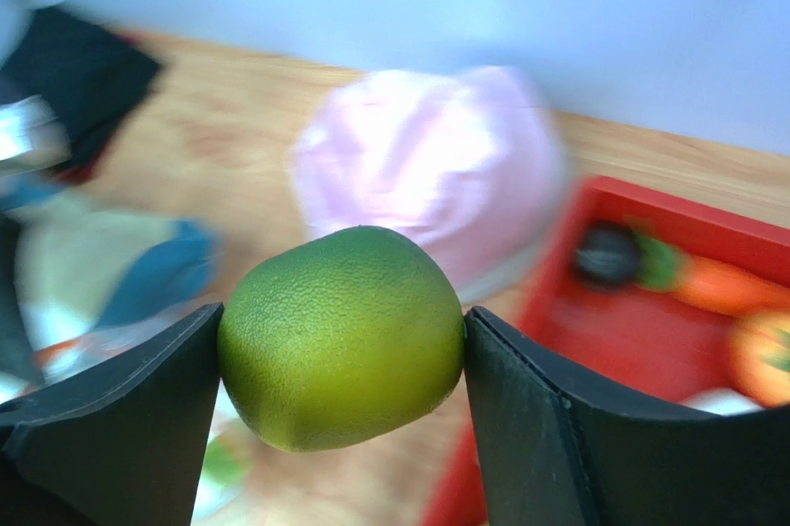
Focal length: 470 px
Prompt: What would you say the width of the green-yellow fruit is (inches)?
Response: 2.7 inches.

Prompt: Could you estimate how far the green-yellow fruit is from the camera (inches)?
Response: 4.5 inches.

